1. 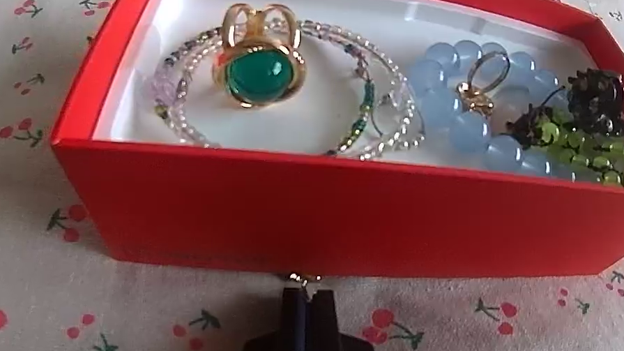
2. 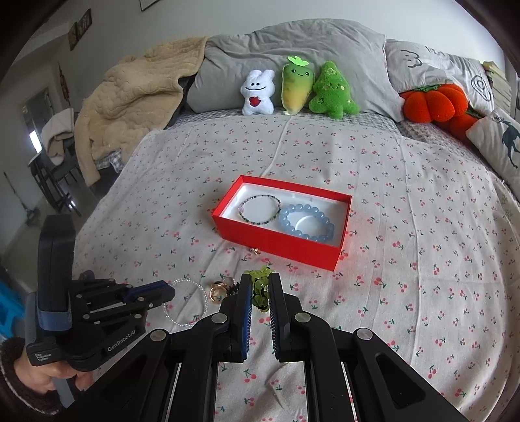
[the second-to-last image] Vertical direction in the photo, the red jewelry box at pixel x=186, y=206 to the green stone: up.
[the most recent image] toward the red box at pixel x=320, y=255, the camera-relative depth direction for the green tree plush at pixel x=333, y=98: closer
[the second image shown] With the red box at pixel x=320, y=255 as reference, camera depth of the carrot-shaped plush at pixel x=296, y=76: farther.
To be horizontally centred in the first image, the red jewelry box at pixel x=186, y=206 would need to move right.
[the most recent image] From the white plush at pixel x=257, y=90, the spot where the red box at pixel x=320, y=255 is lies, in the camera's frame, 8.5 centimetres right, 50.0 centimetres down and 32.4 centimetres back.
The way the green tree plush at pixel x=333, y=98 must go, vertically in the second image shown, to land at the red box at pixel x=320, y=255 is down.
